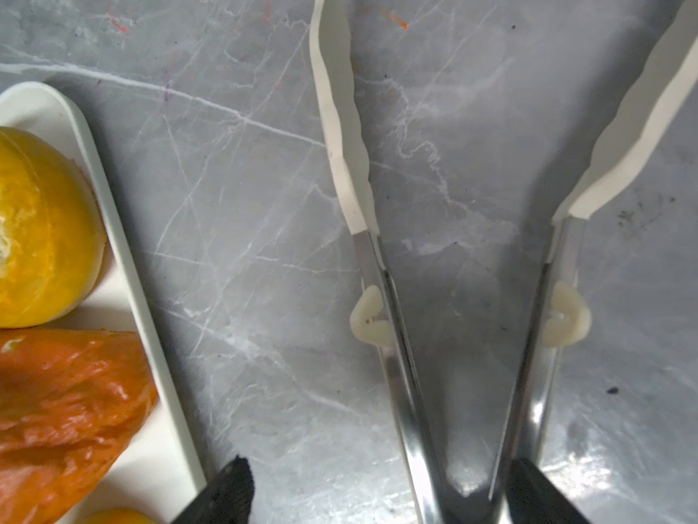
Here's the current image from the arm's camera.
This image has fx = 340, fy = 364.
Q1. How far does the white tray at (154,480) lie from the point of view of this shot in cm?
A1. About 15.9 cm.

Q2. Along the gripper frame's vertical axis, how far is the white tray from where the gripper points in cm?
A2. 6.2 cm down.

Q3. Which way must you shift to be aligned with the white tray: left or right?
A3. Left.

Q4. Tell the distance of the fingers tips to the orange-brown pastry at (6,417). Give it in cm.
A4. About 13.8 cm.

